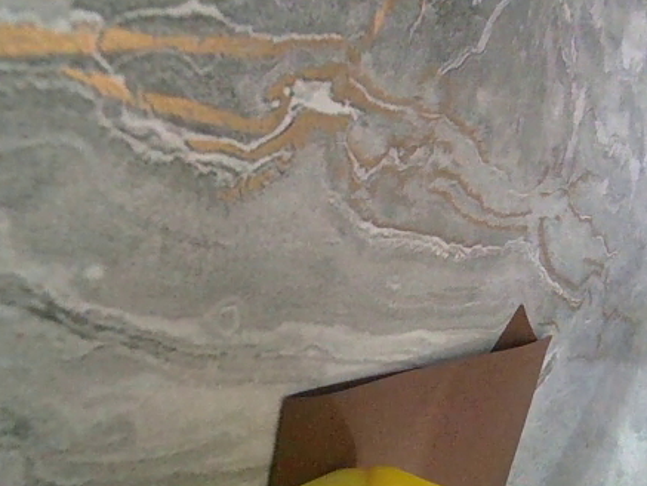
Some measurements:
how far away is point column 554, row 0 from the camera in this shot
[mm]
109 mm.
how far away is point column 387, row 483 from the camera in this shot
[mm]
80 mm.
how far away is point column 289, row 443 from the camera in this shot
[mm]
78 mm.
how far away is point column 273, row 288 from the camera in this shot
[mm]
70 mm.
how far away is point column 557, row 334 from the camera in this shot
[mm]
156 mm.
how far away is point column 493, row 120 from the camera in this shot
[mm]
101 mm.
is point column 265, row 335 further away than 50 mm from cam
Yes.
